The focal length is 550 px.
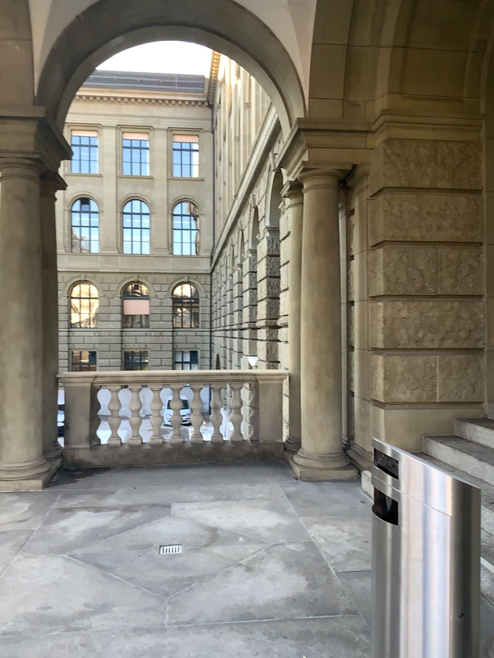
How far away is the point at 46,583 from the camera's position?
3100 mm

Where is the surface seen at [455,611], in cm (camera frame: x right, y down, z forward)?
(70, 97, 183)

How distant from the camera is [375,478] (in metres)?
4.14

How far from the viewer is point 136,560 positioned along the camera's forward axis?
341 cm

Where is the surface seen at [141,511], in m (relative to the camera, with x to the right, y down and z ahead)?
(-0.83, 1.50, 4.33)

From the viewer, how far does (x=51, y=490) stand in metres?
4.90

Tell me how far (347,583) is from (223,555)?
0.81m

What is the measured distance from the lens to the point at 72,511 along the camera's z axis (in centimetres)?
433

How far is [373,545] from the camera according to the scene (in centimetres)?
361

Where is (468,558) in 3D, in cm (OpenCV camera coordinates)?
(73, 78, 180)

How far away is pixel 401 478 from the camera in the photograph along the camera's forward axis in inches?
72.1

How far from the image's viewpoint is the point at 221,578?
3.17 m

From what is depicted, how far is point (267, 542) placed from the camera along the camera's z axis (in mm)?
3689

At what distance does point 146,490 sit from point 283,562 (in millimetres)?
1915
